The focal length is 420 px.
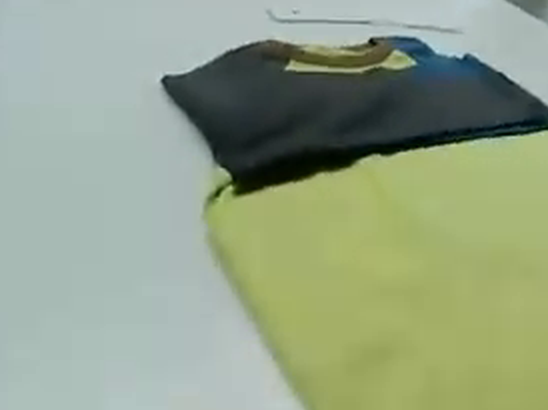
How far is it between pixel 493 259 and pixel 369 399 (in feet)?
0.376

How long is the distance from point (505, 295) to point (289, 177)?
14.0 cm

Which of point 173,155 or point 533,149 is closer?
point 173,155

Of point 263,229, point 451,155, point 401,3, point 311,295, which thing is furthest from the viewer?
point 401,3

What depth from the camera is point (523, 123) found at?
12.97 inches

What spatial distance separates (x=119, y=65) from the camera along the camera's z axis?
0.367 meters

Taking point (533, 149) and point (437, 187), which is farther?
point (533, 149)

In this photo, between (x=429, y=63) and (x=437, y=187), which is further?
(x=429, y=63)

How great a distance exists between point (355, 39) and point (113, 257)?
374 millimetres

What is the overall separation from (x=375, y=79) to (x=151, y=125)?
19.5 centimetres

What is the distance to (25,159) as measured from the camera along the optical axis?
0.258 m

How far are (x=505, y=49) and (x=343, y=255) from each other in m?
0.525

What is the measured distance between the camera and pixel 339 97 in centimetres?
32.1

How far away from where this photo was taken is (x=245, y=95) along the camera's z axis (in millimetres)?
317

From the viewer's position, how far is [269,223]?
22.1 cm

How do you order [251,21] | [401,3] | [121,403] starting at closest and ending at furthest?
[121,403] → [251,21] → [401,3]

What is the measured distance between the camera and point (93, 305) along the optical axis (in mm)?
179

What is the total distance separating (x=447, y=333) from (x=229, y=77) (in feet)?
0.858

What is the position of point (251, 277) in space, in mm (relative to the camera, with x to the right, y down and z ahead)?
(-11, 33, 195)

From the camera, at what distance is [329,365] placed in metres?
0.163

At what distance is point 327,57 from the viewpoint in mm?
385

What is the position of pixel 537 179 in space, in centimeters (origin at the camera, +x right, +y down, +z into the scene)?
(19.8, -2.5, 27.7)

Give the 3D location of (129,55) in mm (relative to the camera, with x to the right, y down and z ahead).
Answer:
(-150, -149, 386)
